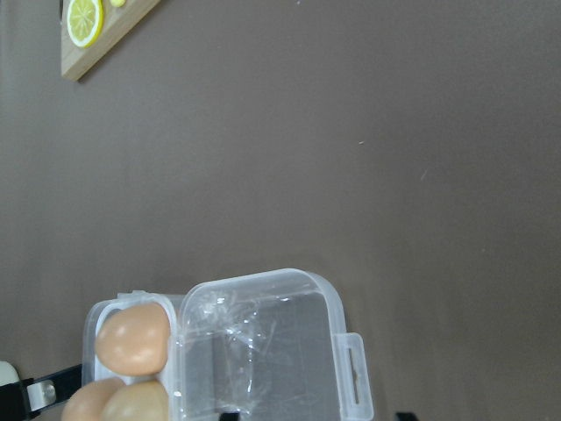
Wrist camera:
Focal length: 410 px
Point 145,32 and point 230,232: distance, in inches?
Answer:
about 9.1 in
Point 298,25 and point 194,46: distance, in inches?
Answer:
about 4.2 in
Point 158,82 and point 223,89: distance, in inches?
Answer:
about 3.5 in
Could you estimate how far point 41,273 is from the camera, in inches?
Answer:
about 17.5 in
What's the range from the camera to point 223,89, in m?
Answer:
about 0.299 m
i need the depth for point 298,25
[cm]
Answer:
about 26.2 cm
